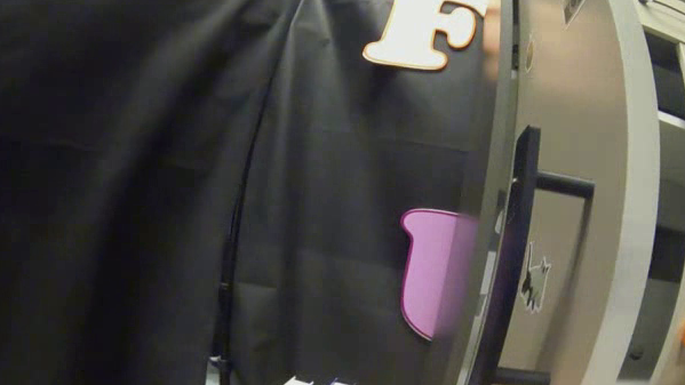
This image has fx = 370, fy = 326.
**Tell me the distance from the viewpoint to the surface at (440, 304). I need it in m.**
Roughly 0.575 metres.

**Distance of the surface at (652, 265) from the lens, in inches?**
Roughly 20.0 inches.

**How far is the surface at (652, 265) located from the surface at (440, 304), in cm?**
Roughly 44.4 centimetres.

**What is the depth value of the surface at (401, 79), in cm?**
Roughly 69.9 centimetres.

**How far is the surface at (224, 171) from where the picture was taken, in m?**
Roughly 0.597 metres.

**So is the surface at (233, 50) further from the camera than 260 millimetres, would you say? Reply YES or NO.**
YES.

